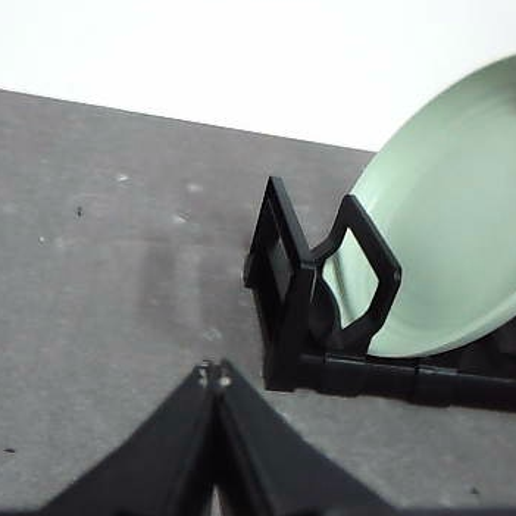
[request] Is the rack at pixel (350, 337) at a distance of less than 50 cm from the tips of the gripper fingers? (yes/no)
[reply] Yes.
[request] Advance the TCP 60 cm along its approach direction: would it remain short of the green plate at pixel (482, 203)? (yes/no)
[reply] No.
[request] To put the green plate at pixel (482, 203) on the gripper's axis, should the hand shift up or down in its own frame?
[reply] It's down.
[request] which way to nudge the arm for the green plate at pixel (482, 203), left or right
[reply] Right, judging by the image.
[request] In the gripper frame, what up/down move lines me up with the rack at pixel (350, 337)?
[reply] Shift 10.5 cm down.
